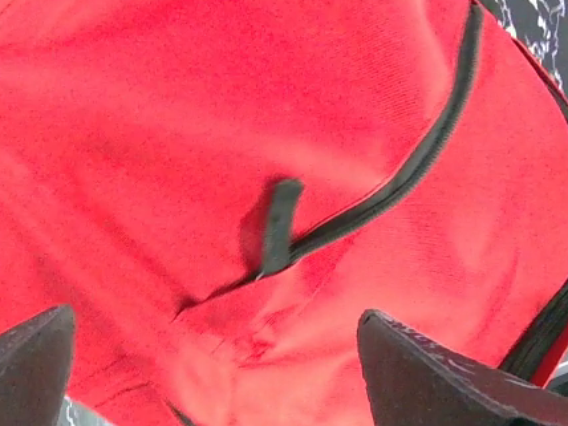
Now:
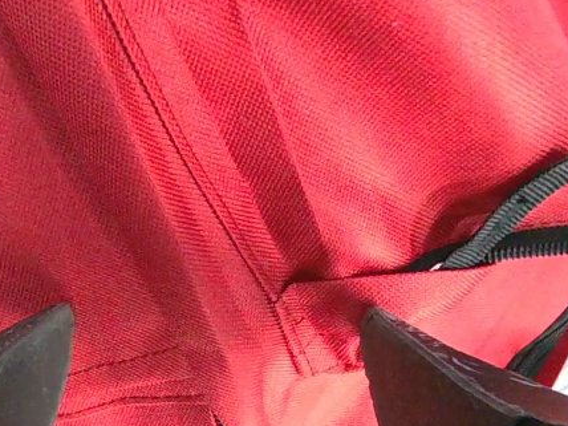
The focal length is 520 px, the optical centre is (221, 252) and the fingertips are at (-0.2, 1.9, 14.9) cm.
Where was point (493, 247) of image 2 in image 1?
[290, 251]
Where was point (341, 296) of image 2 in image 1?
[221, 309]
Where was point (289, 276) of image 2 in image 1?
[178, 301]
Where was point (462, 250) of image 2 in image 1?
[267, 260]
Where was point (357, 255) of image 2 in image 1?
[209, 281]
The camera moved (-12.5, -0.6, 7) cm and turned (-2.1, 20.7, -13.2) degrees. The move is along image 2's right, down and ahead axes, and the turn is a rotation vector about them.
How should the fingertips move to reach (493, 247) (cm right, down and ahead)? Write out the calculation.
In image 1: (290, 251)
Lens distortion: small
Without the rotation = (290, 251) rotated by (2.1, -20.7, 13.2) degrees = (102, 226)
Shift in x = 102 − 493 = -391 px
Pixels from centre = 102 − 221 = -119 px
Depth = (focal length × move right − pixels from centre × move ahead) ÷ shift = (520 × (-12.5) − (-119) × 7) ÷ (-391) = (-6500 − (-833)) ÷ (-391) = -5667 ÷ (-391) = 14.5 cm
Right of the camera = (x − centre x) × depth ÷ focal length = (493 − 221) × 14.5 ÷ 520 = 7.6 cm
Down from the camera = (y − centre y) × depth ÷ focal length = (247 − 252) × 14.5 ÷ 520 = -0.1 cm
Offset = (right, down, depth) − fingertips = (7.6, -0.1, 14.5) − (-0.2, 1.9, 14.9) = (7.8, -2.0, -0.4) cm
Between the fingers? no
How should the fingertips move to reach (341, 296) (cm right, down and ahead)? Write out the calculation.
In image 1: (221, 309)
Lens distortion: small
Without the rotation = (221, 309) rotated by (2.1, -20.7, 13.2) degrees = (14, 269)
Shift in x = 14 − 341 = -327 px
Pixels from centre = 14 − 221 = -207 px
Depth = (focal length × move right − pixels from centre × move ahead) ÷ shift = (520 × (-12.5) − (-207) × 7) ÷ (-327) = (-6500 − (-1449)) ÷ (-327) = -5051 ÷ (-327) = 15.4 cm
Right of the camera = (x − centre x) × depth ÷ focal length = (341 − 221) × 15.4 ÷ 520 = 3.6 cm
Down from the camera = (y − centre y) × depth ÷ focal length = (296 − 252) × 15.4 ÷ 520 = 1.3 cm
Offset = (right, down, depth) − fingertips = (3.6, 1.3, 15.4) − (-0.2, 1.9, 14.9) = (3.8, -0.6, 0.5) cm
Between the fingers? maybe
